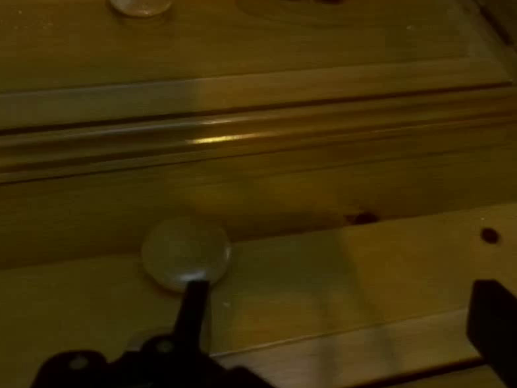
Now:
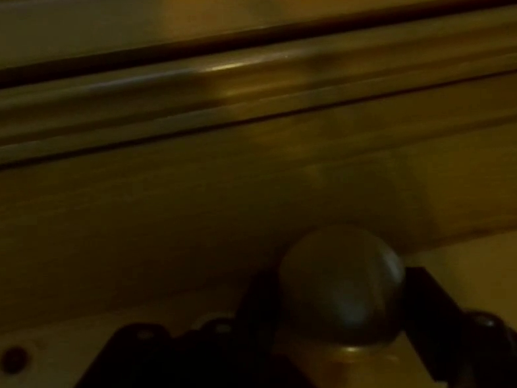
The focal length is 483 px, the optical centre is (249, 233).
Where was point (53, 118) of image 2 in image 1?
[19, 155]
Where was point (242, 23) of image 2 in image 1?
[150, 108]
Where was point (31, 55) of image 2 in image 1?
[13, 120]
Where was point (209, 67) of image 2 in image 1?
[124, 130]
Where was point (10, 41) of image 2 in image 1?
[1, 112]
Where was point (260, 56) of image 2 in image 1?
[158, 125]
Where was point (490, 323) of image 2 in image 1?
on the gripper
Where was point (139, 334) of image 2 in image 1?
on the gripper
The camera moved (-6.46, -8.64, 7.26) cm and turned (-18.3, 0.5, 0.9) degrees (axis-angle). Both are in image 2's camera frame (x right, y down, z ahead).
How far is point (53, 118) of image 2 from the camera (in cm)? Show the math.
In image 1: (19, 155)
Lens distortion: small
Corrected for the turn = (19, 155) rotated by (18.3, -0.5, -0.9) degrees = (-15, -15)
Parallax in y = -15 - 118 = -133 px
Pixels from centre = -15 - 233 = -248 px
Depth = (focal length * move down - pixels from centre * move ahead) / parallax = (483 * (-8.64) - (-248) * 7.26) / (-133) = (-4173.12 - (-1800.48)) / (-133) = -2372.64 / (-133) = 17.8 cm
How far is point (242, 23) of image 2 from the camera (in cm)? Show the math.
In image 1: (150, 108)
Lens distortion: small
Corrected for the turn = (150, 108) rotated by (18.3, -0.5, -0.9) degrees = (127, -77)
Parallax in x = 127 - 242 = -115 px
Pixels from centre = 127 - 249 = -122 px
Depth = (focal length * move right - pixels from centre * move ahead) / parallax = (483 * (-6.46) - (-122) * 7.26) / (-115) = (-3120.18 - (-885.72)) / (-115) = -2234.46 / (-115) = 19.4 cm
